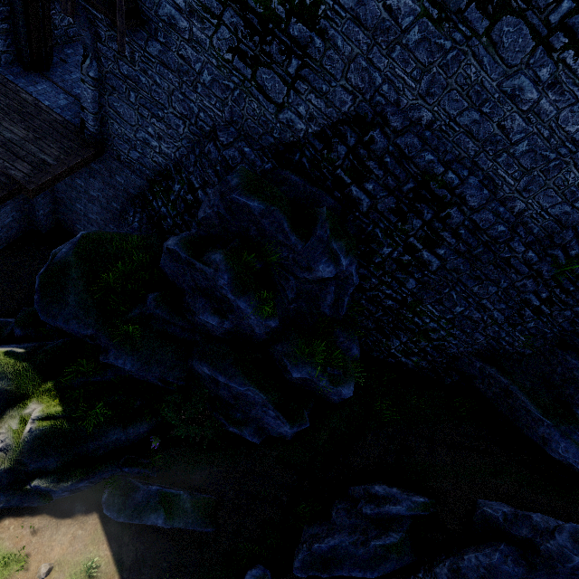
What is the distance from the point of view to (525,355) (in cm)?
1040

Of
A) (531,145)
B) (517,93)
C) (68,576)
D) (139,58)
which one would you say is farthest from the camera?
(68,576)

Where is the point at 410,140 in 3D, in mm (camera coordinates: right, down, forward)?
(2951, -3637, 7074)

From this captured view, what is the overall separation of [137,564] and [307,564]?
530 centimetres

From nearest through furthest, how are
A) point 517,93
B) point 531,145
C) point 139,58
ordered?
point 517,93 → point 531,145 → point 139,58

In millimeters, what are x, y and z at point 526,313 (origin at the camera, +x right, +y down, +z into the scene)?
(7639, 771, 9312)

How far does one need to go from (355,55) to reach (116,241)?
858 centimetres

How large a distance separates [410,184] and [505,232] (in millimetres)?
3062

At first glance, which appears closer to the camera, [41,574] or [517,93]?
[517,93]

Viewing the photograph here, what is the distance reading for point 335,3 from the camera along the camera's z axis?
231 inches

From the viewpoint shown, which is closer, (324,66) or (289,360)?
(324,66)

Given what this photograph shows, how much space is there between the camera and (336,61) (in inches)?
258

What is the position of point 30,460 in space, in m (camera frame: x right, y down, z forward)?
(-7.67, 5.08, 8.57)

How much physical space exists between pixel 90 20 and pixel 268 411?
38.1 ft

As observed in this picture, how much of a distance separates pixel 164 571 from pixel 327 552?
5.22m

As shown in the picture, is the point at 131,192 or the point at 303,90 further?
the point at 131,192

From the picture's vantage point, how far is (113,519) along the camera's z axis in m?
9.16

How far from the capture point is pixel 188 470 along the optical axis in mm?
10125

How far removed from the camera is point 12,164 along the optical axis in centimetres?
808

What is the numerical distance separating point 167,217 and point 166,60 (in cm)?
449

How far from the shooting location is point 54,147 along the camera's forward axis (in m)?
8.96

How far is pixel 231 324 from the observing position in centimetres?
839

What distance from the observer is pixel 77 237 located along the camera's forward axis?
9.45m
